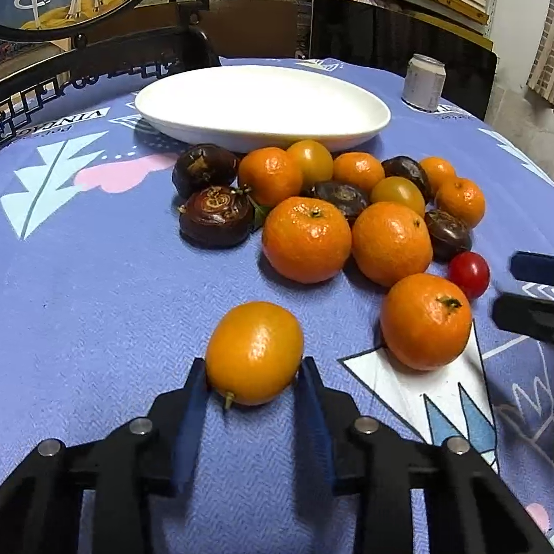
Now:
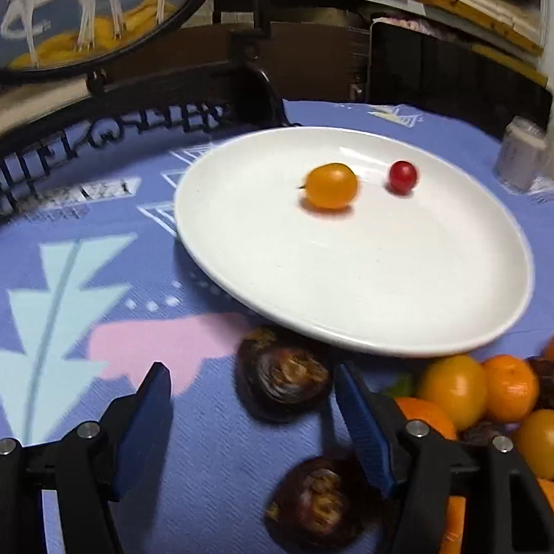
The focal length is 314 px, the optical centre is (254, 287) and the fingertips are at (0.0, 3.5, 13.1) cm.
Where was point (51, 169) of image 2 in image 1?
[44, 103]
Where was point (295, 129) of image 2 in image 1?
[222, 67]
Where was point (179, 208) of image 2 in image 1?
[138, 106]
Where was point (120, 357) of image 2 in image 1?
[95, 180]
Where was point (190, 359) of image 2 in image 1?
[141, 173]
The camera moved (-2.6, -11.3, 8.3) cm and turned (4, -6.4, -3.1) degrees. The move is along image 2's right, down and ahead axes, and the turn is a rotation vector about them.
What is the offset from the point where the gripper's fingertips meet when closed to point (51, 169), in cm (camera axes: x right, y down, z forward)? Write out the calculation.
Match in image 1: (44, 103)
Lens distortion: too large to triangulate
Estimated depth ≈ 24.0 cm
Right of the camera ≈ -19.6 cm
Down from the camera ≈ -11.4 cm
From the fingertips = (right, down, depth) - fingertips = (-19.6, -11.4, 24.0) - (0.0, 3.5, 13.1) = (-19.6, -14.9, 10.9) cm
Between the fingers? no
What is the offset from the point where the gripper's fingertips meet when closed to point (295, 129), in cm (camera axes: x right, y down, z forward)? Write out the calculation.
Match in image 1: (222, 67)
Lens distortion: too large to triangulate
Estimated depth ≈ 27.4 cm
Right of the camera ≈ 3.9 cm
Down from the camera ≈ -15.2 cm
From the fingertips = (right, down, depth) - fingertips = (3.9, -15.2, 27.4) - (0.0, 3.5, 13.1) = (3.9, -18.7, 14.3) cm
Between the fingers? no
